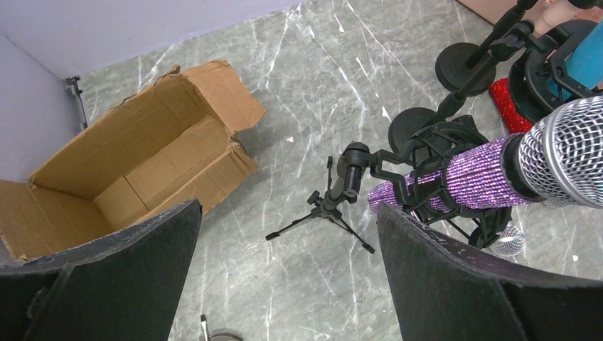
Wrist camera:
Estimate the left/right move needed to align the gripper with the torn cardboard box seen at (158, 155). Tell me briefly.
It comes to 242 mm left.
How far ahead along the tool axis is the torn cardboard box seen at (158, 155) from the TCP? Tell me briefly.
Approximately 272 mm.
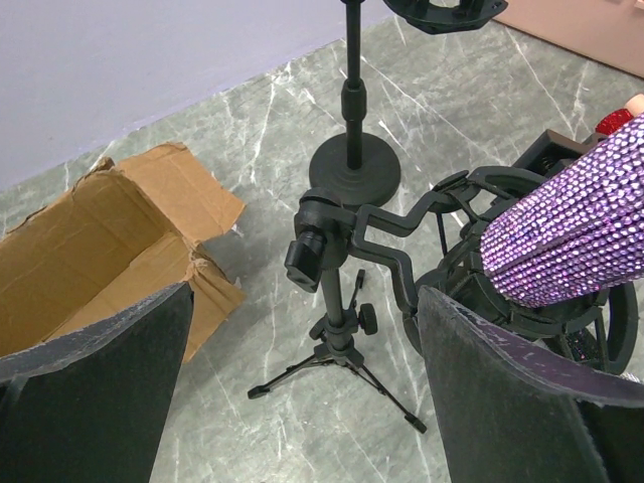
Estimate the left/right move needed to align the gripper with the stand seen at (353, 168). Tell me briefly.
It comes to 40 mm right.
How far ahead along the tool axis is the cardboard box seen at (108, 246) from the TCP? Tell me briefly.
Approximately 203 mm.
